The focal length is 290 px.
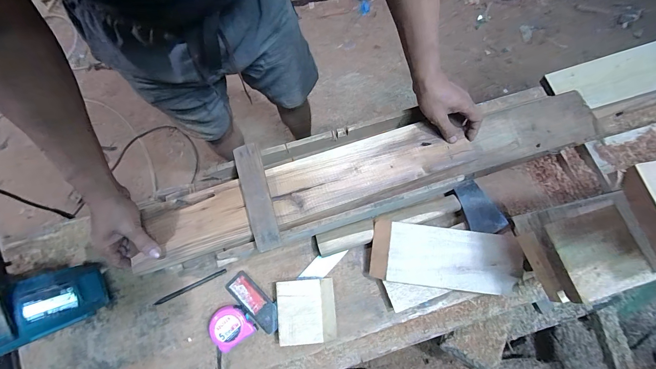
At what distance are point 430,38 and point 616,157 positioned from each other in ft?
1.568

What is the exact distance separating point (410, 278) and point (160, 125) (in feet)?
4.387

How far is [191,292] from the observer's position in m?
0.551

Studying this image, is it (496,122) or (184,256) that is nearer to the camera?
(184,256)

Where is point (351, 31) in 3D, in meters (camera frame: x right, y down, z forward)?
(0.120, -0.790, 1.507)

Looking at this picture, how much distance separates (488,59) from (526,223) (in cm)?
131.3

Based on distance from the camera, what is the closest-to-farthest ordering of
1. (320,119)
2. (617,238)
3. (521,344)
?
1. (617,238)
2. (521,344)
3. (320,119)

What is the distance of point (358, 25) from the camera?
1.536 meters

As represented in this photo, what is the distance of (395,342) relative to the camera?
552mm

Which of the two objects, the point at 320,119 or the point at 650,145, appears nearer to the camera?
the point at 650,145

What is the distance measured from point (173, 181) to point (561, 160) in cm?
133.1

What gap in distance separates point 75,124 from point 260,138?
3.160ft

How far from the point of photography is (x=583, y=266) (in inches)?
15.59

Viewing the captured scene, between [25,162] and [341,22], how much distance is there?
1.883 metres

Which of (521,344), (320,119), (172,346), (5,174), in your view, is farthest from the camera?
(5,174)

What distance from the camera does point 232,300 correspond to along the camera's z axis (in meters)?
0.545

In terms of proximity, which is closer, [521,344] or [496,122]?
[496,122]

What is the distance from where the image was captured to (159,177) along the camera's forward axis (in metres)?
1.264

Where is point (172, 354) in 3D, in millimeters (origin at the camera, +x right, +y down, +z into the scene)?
(-277, 304, 522)

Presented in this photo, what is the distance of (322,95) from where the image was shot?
137.6 cm

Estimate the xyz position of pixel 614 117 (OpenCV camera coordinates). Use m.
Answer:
(0.666, -0.155, 0.680)

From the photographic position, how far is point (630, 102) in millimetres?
668

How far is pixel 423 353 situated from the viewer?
0.866m
